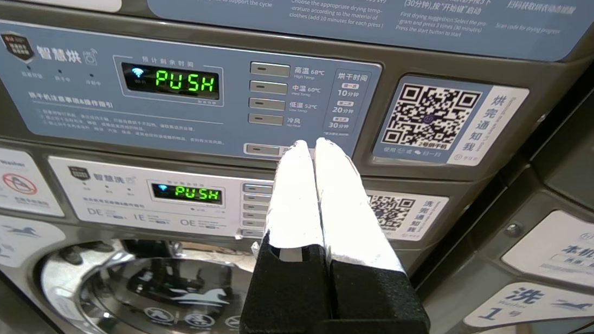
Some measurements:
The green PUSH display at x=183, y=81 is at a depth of 25.7 centimetres.
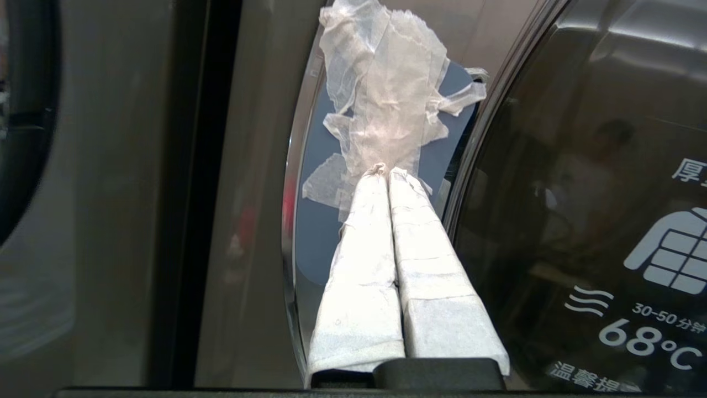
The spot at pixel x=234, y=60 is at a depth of 19.9 centimetres.
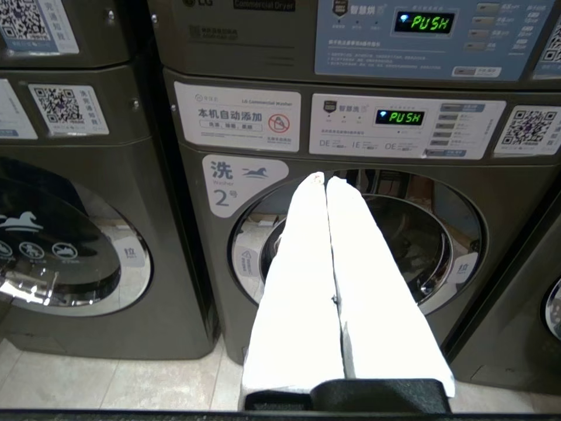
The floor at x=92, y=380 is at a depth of 121.9 centimetres.
